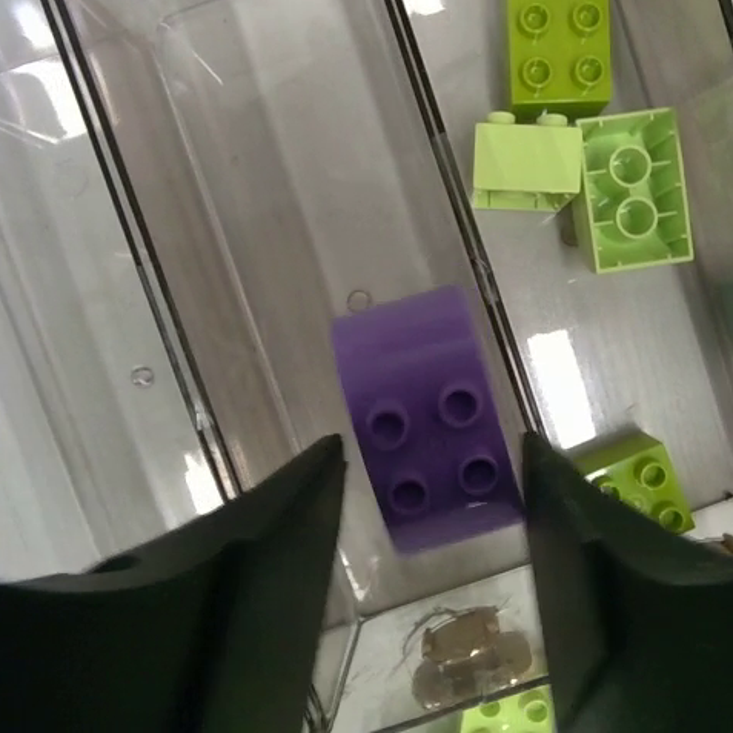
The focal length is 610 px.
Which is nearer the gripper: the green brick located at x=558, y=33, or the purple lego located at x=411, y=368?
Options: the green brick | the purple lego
the purple lego

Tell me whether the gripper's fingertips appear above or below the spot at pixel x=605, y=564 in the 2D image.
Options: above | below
above

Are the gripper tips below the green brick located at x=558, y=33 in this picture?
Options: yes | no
yes

